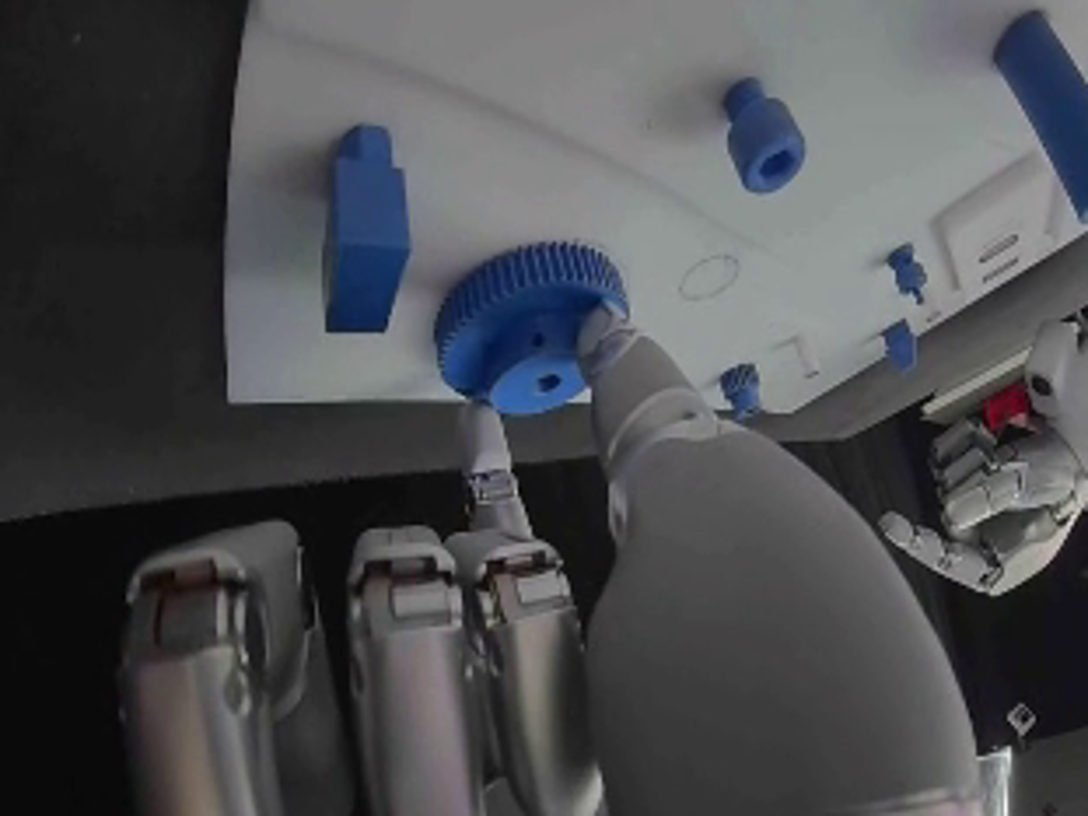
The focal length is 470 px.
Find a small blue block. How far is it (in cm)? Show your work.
Position in the image: (362, 225)
Endpoints: (365, 127), (365, 330)
Apparent size = 330 - 127 = 203 px
Actual size ≈ 3.1 cm
Depth = focal length · actual size / apparent size = 470 · 3.1 / 203 = 7.2 cm
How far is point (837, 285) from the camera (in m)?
0.200
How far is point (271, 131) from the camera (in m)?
0.064
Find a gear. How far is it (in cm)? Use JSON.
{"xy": [530, 320], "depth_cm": 13.0}
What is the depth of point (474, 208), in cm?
10.3
